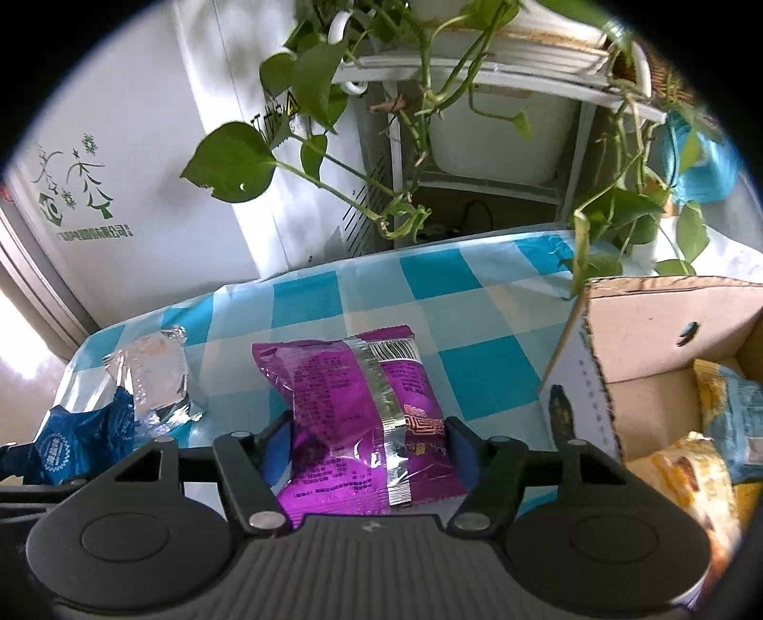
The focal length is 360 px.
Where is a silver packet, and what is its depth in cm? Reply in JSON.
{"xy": [152, 366], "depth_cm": 20.7}
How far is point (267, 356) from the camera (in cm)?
15.4
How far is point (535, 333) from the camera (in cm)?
22.9
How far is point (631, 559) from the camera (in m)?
0.035
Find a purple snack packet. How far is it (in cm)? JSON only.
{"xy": [369, 450], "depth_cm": 11.8}
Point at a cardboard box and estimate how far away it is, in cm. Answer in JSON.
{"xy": [618, 388], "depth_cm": 16.8}
